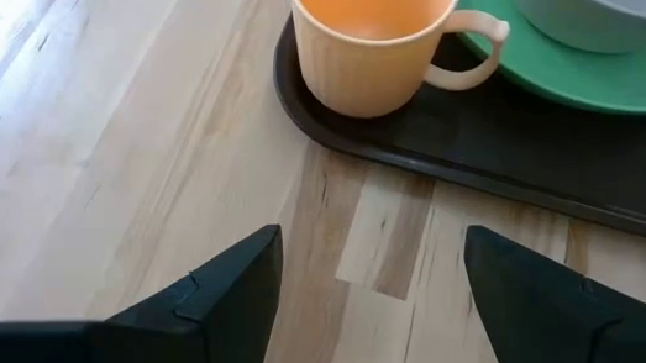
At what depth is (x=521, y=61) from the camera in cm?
27.0

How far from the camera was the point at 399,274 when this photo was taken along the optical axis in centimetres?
24.1

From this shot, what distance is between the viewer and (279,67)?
10.40 inches

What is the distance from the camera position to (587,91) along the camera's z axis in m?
0.266

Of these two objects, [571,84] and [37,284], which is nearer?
[37,284]

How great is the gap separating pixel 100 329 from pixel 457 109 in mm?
266

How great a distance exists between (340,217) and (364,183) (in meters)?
0.028

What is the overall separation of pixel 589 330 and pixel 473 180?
189 mm

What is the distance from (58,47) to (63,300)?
0.181 metres

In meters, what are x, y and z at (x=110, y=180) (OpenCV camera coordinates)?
(-0.137, 0.000, 0.265)

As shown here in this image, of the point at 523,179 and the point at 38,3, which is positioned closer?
the point at 523,179

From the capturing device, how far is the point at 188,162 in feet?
0.877

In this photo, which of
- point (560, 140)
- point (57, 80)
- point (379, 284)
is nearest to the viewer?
point (379, 284)

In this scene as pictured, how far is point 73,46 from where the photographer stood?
29.9 cm

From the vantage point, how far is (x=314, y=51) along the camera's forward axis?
0.699 feet

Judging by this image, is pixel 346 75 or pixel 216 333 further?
pixel 346 75

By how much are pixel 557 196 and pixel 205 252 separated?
0.218 m

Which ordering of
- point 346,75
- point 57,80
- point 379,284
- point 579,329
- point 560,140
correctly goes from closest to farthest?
point 579,329 → point 346,75 → point 379,284 → point 560,140 → point 57,80

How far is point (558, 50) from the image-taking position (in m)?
0.279

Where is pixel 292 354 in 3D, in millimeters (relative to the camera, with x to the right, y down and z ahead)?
(-17, 98, 229)

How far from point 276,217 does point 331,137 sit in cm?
6.1

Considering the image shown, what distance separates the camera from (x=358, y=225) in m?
0.251

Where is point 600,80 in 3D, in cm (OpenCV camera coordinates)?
(19.6, -7.1, 26.9)
